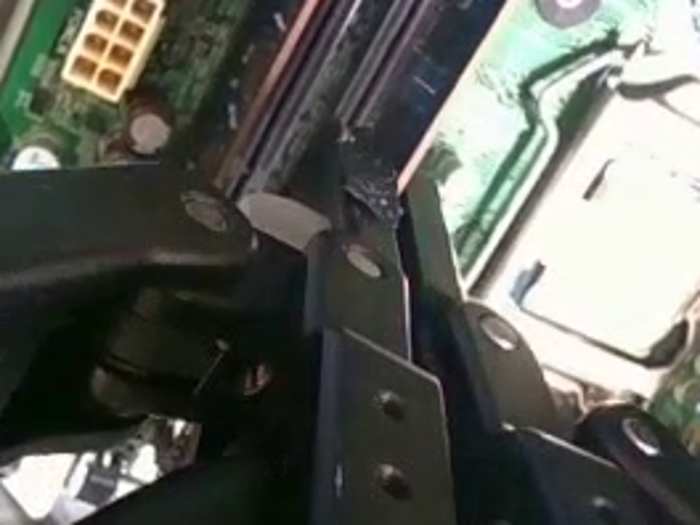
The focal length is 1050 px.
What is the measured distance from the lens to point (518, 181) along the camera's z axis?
19.6 cm

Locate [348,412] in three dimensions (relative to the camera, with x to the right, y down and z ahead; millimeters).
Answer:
(0, 13, 91)

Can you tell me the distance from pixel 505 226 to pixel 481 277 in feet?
0.039

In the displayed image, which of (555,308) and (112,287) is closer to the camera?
(112,287)

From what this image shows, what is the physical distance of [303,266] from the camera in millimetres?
122

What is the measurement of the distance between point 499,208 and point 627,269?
1.11 inches

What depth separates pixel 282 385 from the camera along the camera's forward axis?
10.4 cm

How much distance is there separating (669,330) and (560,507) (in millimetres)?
128

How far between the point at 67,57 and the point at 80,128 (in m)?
0.014

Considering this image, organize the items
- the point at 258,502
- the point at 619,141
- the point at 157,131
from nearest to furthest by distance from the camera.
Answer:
the point at 258,502, the point at 157,131, the point at 619,141

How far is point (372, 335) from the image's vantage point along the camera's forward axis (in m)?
0.112

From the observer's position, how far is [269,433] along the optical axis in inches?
3.90

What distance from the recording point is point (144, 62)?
0.168 metres

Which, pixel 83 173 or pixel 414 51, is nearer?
pixel 83 173

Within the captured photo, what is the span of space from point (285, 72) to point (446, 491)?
0.296 ft

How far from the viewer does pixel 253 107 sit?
16.2 cm

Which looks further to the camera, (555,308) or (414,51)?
(555,308)

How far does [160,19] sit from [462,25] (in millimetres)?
47

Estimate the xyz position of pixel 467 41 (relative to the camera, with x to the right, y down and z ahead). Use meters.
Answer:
(0.018, -0.033, 0.158)

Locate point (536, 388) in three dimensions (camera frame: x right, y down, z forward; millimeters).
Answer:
(22, 15, 122)

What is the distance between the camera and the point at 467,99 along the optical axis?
189 millimetres

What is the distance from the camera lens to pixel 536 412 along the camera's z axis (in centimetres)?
11.6

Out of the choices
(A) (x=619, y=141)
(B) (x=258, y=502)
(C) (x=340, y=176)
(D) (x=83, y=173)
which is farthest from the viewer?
(A) (x=619, y=141)
